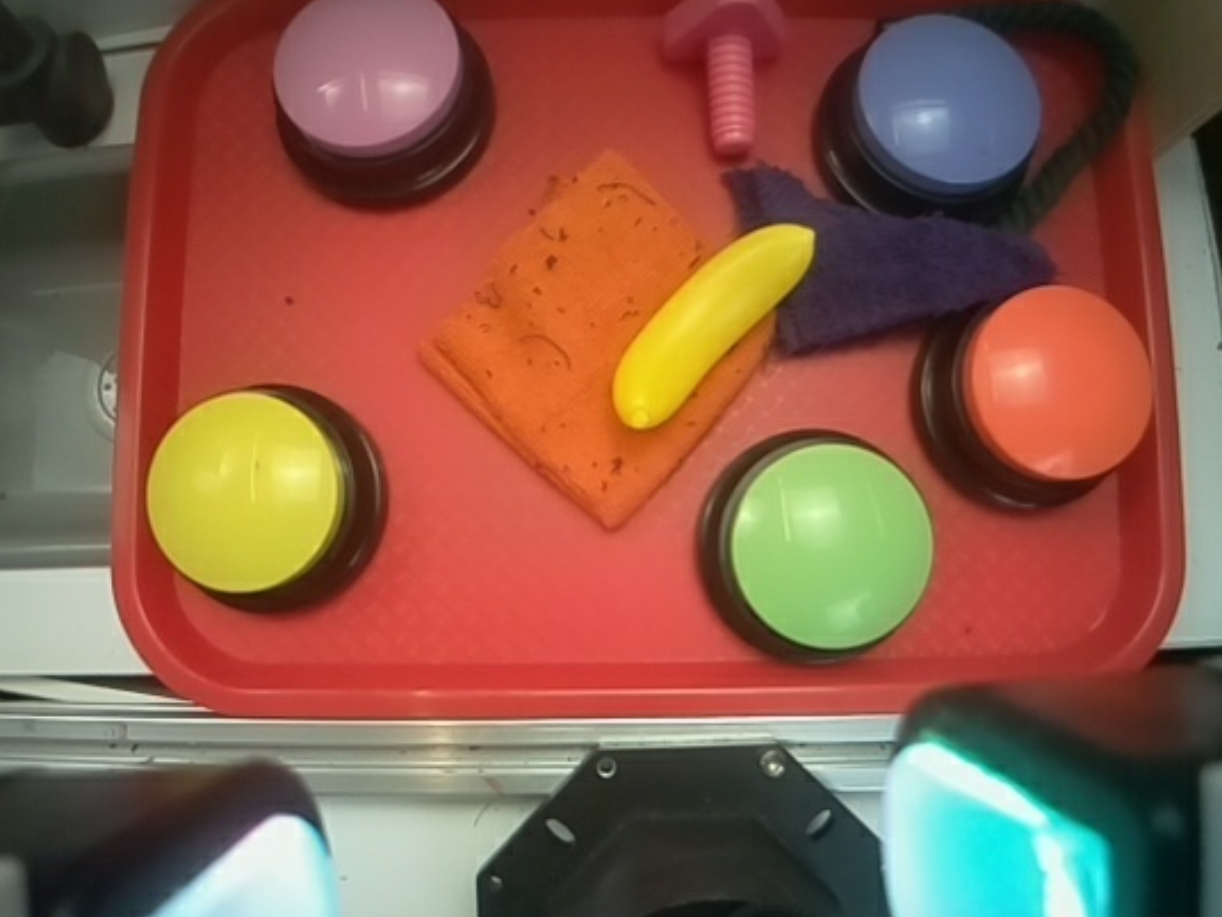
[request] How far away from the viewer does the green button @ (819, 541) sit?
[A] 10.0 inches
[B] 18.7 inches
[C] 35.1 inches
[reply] A
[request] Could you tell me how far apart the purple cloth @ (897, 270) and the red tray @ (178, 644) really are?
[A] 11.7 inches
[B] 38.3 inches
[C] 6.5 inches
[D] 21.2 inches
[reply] A
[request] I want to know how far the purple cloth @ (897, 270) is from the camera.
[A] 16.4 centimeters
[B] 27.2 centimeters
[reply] B
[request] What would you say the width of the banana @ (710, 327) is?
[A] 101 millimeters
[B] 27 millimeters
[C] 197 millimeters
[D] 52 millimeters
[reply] B
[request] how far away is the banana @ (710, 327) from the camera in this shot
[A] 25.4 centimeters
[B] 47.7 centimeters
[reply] A
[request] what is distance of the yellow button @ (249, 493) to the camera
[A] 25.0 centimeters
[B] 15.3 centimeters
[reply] A
